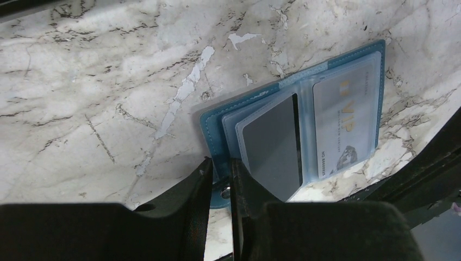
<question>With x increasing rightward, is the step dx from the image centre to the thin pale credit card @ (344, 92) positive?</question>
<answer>Yes.</answer>
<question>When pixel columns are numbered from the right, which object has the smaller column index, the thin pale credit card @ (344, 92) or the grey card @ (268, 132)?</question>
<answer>The thin pale credit card.</answer>
